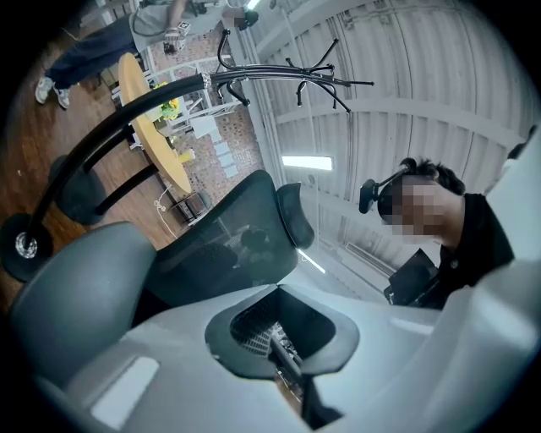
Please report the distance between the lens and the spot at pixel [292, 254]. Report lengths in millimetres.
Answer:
Somewhere near 626 millimetres.
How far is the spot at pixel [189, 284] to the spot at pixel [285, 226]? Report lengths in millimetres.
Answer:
Close to 427 millimetres.
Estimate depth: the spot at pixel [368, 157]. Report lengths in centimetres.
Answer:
About 157 centimetres.
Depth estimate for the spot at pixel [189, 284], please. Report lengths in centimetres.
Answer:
It's about 31 centimetres away.
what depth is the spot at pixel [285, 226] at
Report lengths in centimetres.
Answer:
It's 57 centimetres away.
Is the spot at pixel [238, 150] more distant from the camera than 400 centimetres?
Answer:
no
